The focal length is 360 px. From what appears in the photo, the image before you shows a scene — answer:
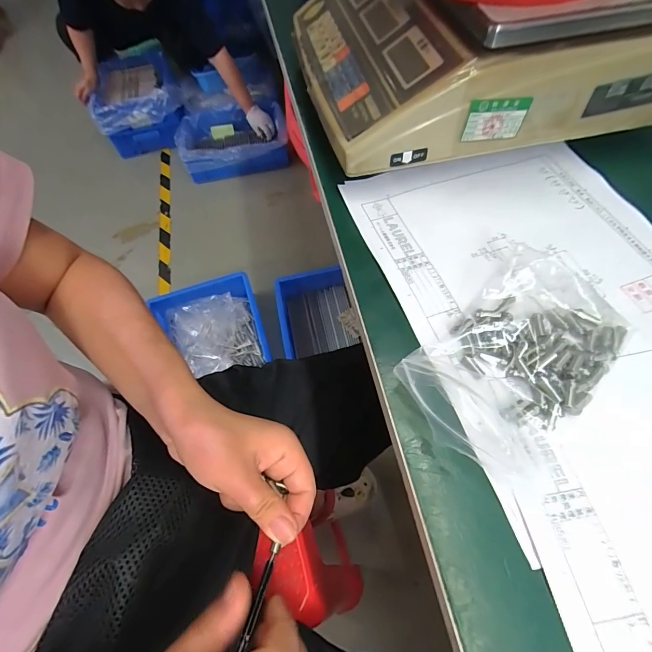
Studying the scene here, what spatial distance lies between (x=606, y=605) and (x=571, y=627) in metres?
0.019

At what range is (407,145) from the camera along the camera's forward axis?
27.8 centimetres

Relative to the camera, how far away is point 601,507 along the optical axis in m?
0.187

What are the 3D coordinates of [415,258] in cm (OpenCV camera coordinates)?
(6.8, -5.1, 27.4)

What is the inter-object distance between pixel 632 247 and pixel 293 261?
3.710 feet

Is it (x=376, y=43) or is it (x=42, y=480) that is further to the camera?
(x=376, y=43)

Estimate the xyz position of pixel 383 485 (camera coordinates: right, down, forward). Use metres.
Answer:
(0.129, 0.357, 0.812)

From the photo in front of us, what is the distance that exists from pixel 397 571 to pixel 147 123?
1.538 meters

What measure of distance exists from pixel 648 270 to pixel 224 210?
1.320m

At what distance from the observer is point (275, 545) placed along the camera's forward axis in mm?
220

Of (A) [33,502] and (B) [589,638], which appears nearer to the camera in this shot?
(B) [589,638]

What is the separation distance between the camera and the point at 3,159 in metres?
0.226

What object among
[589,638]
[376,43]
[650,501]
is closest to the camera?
[589,638]

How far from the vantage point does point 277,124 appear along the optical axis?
51.66 inches

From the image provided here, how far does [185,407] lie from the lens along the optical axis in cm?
23.0

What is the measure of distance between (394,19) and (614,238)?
0.247m

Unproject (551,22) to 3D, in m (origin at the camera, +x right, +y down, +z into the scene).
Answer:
(0.140, -0.189, 0.225)

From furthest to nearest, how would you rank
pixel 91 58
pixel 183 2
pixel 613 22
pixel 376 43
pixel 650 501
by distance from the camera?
1. pixel 91 58
2. pixel 183 2
3. pixel 376 43
4. pixel 613 22
5. pixel 650 501

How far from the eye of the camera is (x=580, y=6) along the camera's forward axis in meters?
0.224

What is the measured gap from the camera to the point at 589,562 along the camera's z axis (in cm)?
17.5

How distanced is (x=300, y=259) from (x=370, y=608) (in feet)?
3.337

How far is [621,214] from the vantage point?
286 millimetres
